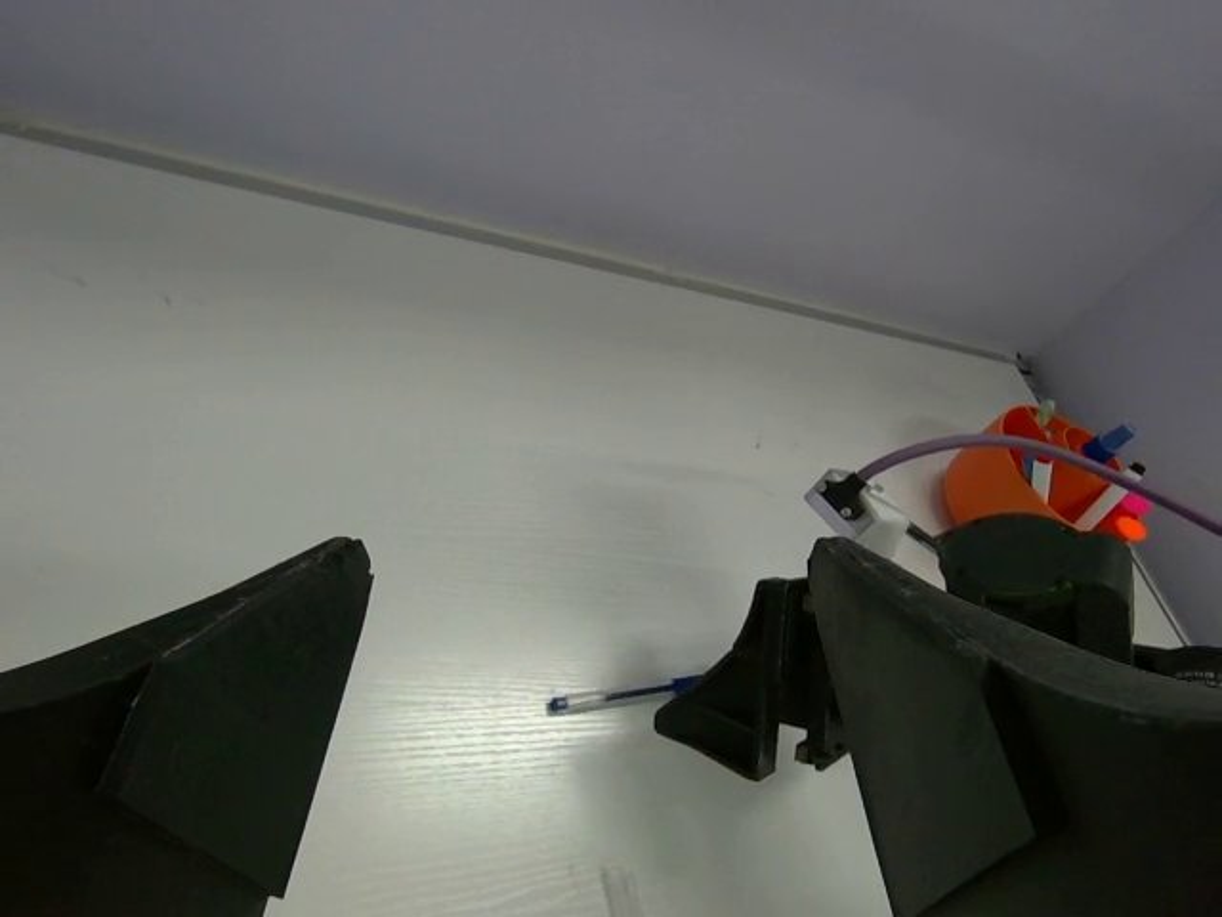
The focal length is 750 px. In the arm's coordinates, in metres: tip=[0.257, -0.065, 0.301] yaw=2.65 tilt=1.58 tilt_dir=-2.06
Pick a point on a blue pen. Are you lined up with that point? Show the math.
Blue pen: pixel (583, 702)
Where the gripper would land if lowered straight down: (378, 860)
Offset right in the picture ≈ 0.104 m
Offset up in the picture ≈ 0.094 m
Picture right, in the arm's axes = (cos(yaw), sin(yaw)) = (cos(2.65), sin(2.65)) = (-0.882, 0.472)
Picture up, in the arm's axes = (-sin(yaw), cos(yaw)) = (-0.472, -0.882)
Move = offset right · picture right + offset up · picture up = 0.104 · (-0.882, 0.472) + 0.094 · (-0.472, -0.882) = (-0.136, -0.034) m
Target = tip + move = (0.257, -0.065) + (-0.136, -0.034) = (0.121, -0.099) m
Distance to move = √((-0.136)² + (-0.034)²) = 0.140 m
Lined up (within 0.02 m)? 0.140 ≥ 0.02, so no
